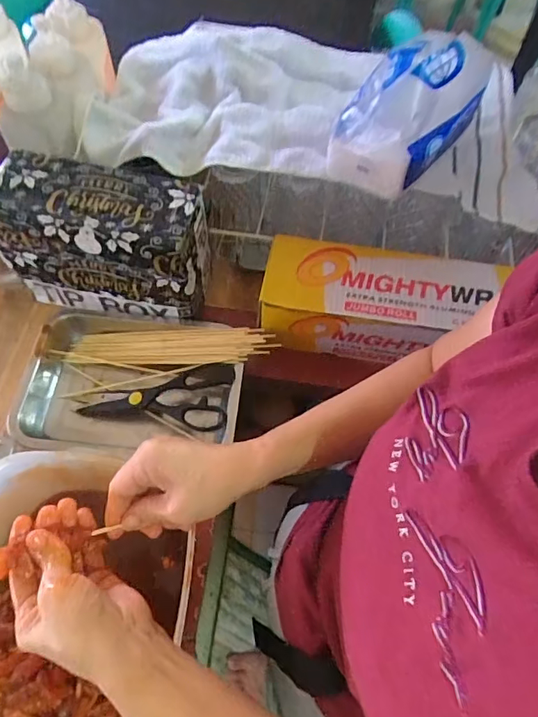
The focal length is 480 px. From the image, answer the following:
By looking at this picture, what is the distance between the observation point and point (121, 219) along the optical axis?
0.53m

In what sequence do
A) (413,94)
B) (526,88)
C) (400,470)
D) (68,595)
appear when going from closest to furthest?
(400,470) → (68,595) → (413,94) → (526,88)

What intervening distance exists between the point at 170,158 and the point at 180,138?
2.7cm

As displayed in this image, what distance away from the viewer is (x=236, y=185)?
1.913 ft

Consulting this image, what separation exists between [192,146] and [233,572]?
1061 mm

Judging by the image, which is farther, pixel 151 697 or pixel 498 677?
pixel 151 697

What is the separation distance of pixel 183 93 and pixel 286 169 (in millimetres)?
221

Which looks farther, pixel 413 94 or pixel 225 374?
pixel 225 374

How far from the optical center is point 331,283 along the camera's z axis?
586mm

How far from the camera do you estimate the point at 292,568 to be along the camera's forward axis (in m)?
0.43

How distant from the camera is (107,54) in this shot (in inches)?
28.50

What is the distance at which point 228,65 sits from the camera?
0.66 metres

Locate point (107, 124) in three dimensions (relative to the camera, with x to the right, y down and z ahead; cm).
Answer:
(-21.5, -31.2, 64.3)

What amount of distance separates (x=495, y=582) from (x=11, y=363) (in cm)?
60.5

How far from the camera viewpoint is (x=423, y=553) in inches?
10.40

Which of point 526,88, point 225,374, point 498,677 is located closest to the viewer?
point 498,677

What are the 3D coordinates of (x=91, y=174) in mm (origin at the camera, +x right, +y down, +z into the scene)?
(-203, -210, 554)

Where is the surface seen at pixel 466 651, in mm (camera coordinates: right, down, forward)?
(89, 133, 220)

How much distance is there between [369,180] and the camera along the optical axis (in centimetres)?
54.1

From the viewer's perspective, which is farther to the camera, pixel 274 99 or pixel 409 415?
pixel 274 99

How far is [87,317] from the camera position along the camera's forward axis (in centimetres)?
62.7

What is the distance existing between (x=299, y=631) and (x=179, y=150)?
544 mm

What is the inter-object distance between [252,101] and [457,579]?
0.61 m
